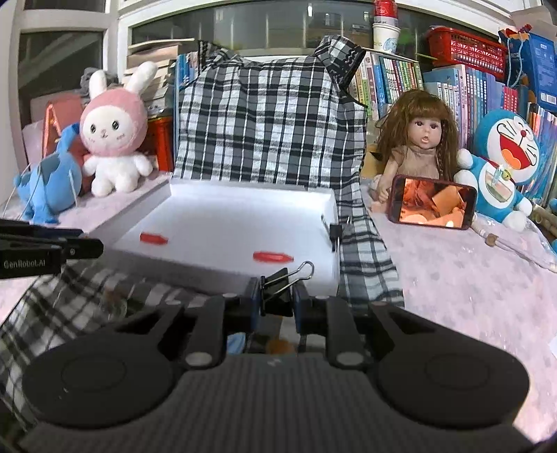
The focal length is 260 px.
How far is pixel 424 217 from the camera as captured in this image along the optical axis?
38.3cm

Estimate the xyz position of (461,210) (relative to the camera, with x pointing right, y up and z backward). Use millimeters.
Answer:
(324, 19, -366)

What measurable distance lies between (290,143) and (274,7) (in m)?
0.565

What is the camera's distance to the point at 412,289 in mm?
257

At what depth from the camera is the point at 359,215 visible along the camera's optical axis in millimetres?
403

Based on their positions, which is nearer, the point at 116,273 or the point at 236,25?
the point at 116,273

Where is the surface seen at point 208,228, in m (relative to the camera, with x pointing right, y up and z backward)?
(-0.095, -0.009, -0.358)

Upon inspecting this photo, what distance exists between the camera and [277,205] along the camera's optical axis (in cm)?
42.7

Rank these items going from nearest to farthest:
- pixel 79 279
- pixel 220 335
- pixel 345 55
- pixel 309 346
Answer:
pixel 220 335 < pixel 309 346 < pixel 79 279 < pixel 345 55

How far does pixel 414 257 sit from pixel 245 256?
22.0cm

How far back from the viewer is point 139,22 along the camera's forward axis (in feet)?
2.047

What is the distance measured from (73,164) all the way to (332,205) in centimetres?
52.5

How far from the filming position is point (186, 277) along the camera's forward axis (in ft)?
0.805

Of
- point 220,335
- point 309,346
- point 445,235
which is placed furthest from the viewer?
point 445,235

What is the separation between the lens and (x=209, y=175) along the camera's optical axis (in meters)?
0.527

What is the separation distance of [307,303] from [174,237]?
0.933 feet

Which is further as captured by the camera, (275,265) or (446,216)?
(446,216)

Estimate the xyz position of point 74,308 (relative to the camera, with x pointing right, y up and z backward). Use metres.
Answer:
(-0.219, -0.094, -0.208)

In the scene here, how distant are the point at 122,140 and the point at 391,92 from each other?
60.7cm

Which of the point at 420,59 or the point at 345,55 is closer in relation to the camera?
the point at 345,55

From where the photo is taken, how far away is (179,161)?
1.720 feet

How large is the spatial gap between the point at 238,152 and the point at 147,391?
0.503 meters

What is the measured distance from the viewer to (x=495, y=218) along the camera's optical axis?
0.381m
